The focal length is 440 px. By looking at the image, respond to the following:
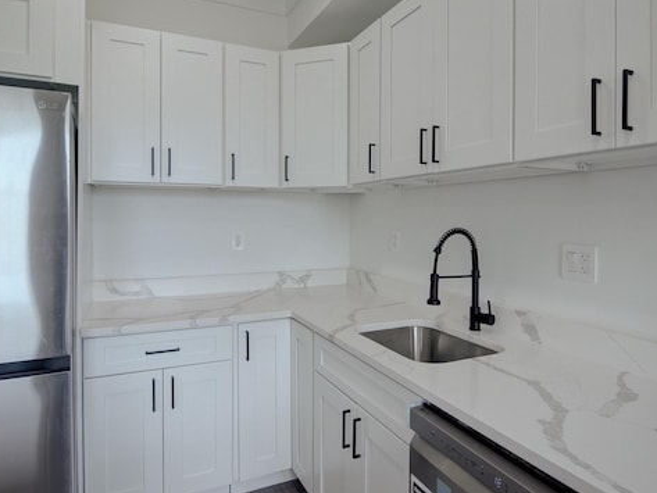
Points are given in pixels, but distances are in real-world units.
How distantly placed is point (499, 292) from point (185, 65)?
5.88 ft

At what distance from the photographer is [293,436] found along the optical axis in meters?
2.18

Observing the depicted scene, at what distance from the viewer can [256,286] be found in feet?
8.71

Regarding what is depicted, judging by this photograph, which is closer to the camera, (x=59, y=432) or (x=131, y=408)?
(x=59, y=432)

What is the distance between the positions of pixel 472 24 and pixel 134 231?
1.93 m

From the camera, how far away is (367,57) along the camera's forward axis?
2002 mm

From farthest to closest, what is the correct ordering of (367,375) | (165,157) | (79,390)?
(165,157)
(79,390)
(367,375)

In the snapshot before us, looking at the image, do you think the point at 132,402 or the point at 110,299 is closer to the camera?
the point at 132,402

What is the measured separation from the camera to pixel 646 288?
1.22 m

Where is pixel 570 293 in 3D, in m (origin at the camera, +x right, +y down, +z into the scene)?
(0.79, 0.15, 1.44)

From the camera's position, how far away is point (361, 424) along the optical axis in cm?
150

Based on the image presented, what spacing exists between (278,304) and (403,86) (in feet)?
3.96

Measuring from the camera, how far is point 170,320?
76.8 inches

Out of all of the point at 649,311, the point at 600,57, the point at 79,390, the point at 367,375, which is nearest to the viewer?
the point at 600,57

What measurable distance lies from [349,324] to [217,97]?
1.32 metres

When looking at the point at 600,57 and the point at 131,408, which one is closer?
the point at 600,57

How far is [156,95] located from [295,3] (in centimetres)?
106

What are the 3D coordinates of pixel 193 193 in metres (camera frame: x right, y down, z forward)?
(-0.76, -0.30, 2.51)

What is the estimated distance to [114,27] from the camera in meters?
2.00

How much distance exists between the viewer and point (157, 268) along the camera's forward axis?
8.03ft

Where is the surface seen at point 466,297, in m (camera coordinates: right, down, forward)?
(0.58, 0.21, 1.88)

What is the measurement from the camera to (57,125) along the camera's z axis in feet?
4.94

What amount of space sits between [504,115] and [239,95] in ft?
4.84
